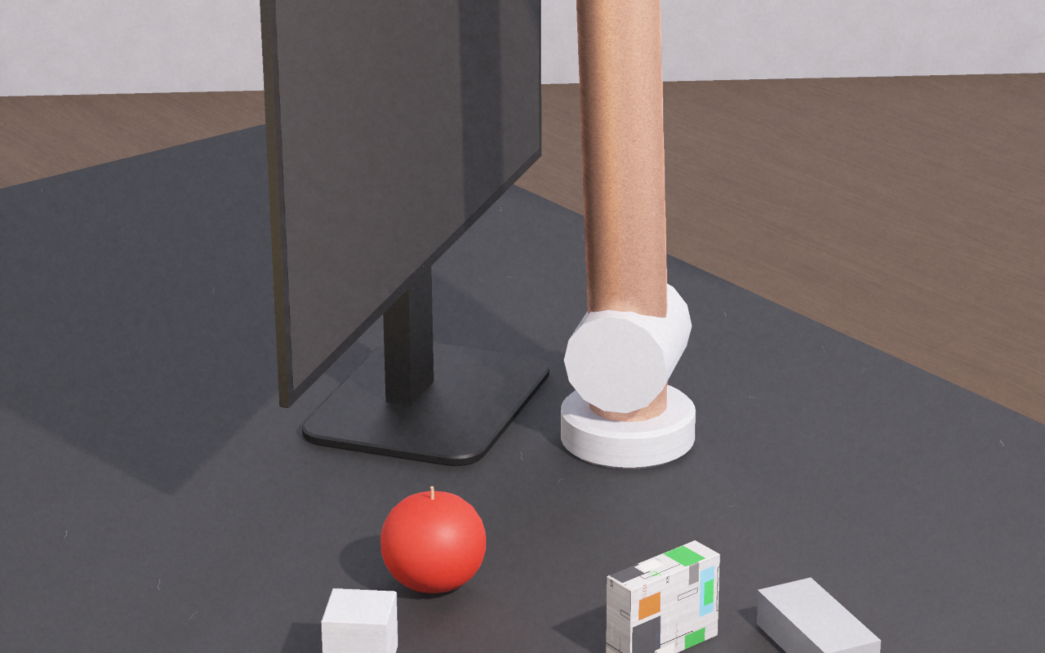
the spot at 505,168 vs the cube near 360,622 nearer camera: the cube near 360,622
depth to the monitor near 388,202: 2.1 m
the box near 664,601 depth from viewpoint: 1.9 m
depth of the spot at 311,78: 1.9 m
